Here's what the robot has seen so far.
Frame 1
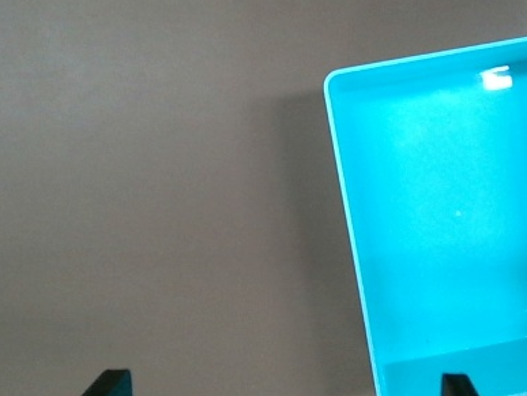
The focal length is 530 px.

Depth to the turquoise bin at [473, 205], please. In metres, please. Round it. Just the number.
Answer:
0.56
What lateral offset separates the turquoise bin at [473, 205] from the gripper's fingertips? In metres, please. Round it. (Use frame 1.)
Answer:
0.17 right
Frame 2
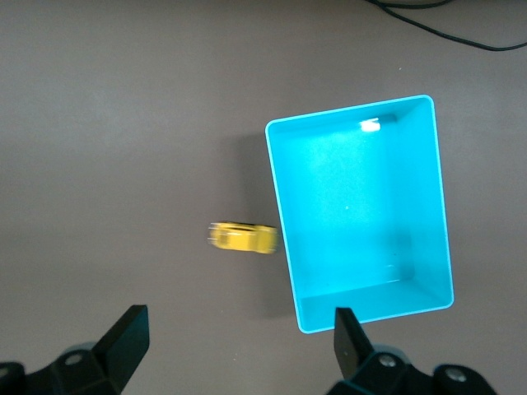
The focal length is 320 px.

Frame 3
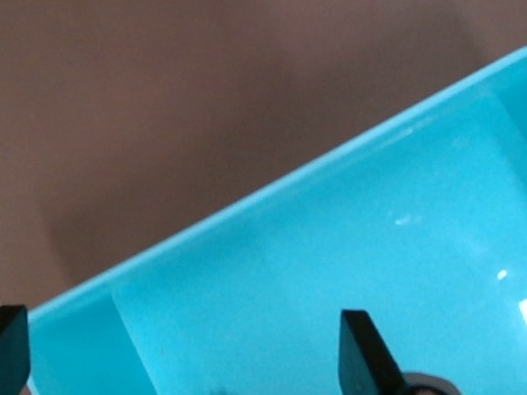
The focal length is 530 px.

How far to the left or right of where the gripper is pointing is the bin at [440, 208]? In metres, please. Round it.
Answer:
0.15 right
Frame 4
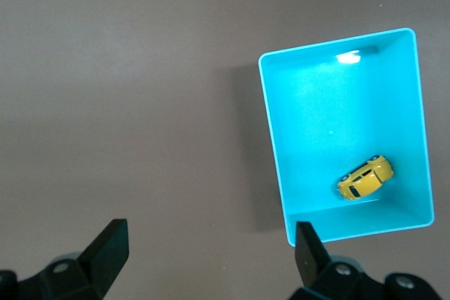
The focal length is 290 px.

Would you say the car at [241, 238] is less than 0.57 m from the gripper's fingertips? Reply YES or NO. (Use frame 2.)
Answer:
YES
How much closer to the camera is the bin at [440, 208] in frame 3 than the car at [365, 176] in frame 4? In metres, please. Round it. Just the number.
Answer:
0.19
